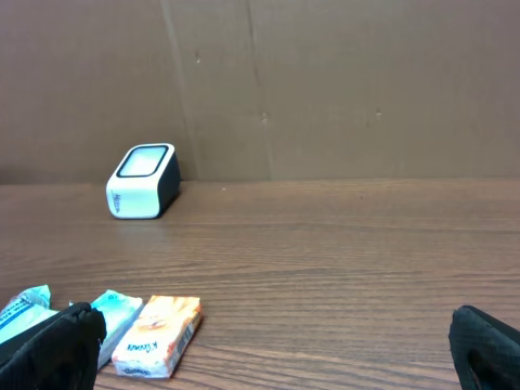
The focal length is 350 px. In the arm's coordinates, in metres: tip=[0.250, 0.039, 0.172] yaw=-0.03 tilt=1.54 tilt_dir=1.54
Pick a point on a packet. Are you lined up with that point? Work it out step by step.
Packet: at (150, 350)
Going straight down, the gripper lands: below the picture
Gap right in the picture ≈ -0.127 m
Gap up in the picture ≈ 0.132 m
Picture right, in the arm's axes = (cos(yaw), sin(yaw)) = (cos(-0.03), sin(-0.03)) = (1.000, -0.030)
Picture up, in the arm's axes = (-sin(yaw), cos(yaw)) = (0.030, 1.000)
Move = gap right × picture right + gap up × picture up = -0.127 × (1.000, -0.030) + 0.132 × (0.030, 1.000) = (-0.123, 0.136) m
New position = tip + move = (0.250, 0.039) + (-0.123, 0.136) = (0.127, 0.175) m
Distance to move = √((-0.123)² + 0.136²) = 0.183 m
Lined up (within 0.02 m)? 0.183 ≥ 0.02, so no
